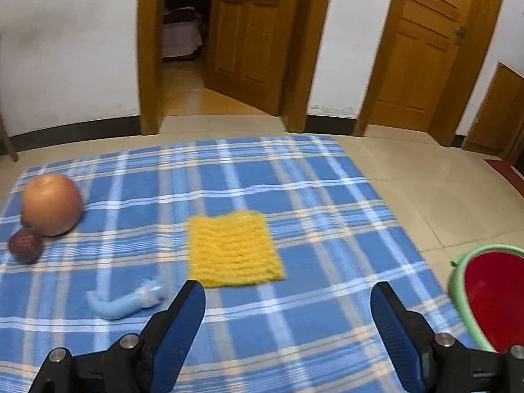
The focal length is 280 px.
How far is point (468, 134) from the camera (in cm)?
201.3
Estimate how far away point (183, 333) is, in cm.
8.9
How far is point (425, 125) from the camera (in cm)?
213.0
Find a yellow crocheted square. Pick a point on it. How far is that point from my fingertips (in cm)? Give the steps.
Where the fingertips would meet: pixel (290, 284), depth: about 13.1 cm
Yellow crocheted square: pixel (232, 250), depth: about 24.9 cm
Forward = object depth - fingertip depth = 24.9 - 13.1 = 11.8 cm
Right of the fingertips: about -5.3 cm
Down from the fingertips: about 0.1 cm
Total distance = sqrt(forward^2 + right^2 + down^2) = sqrt(11.8^2 + (-5.3)^2 + 0.1^2) = 12.9 cm
